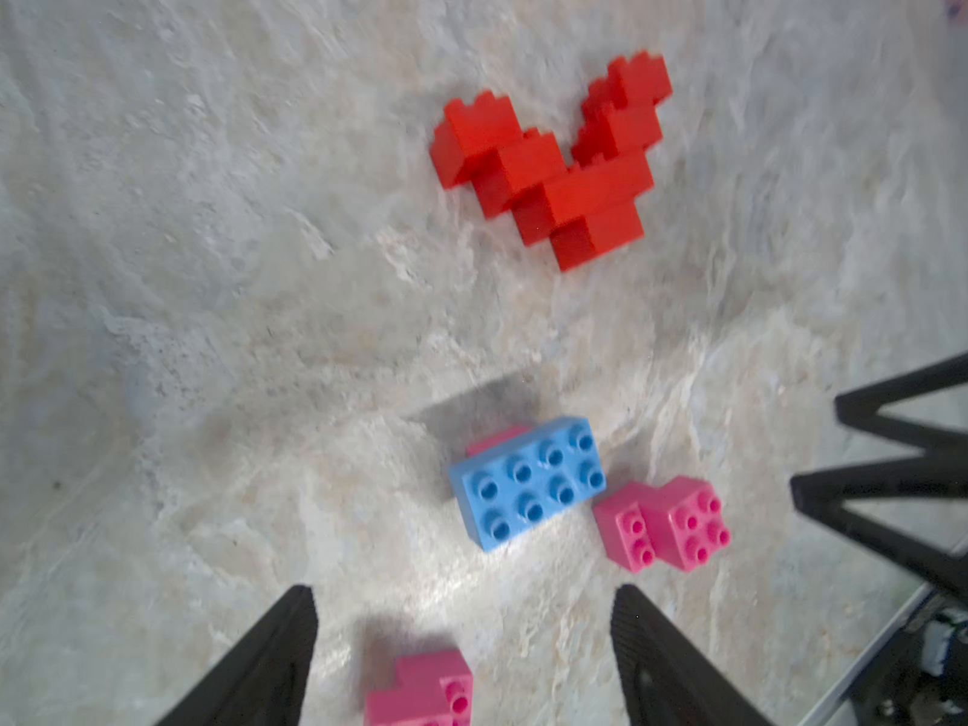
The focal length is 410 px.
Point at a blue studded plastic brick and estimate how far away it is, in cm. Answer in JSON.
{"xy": [540, 472], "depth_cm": 17.2}
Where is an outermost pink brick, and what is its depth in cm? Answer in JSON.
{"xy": [665, 523], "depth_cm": 20.0}
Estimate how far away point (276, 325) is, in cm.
17.4
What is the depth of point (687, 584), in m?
0.248
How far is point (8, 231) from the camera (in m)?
0.146
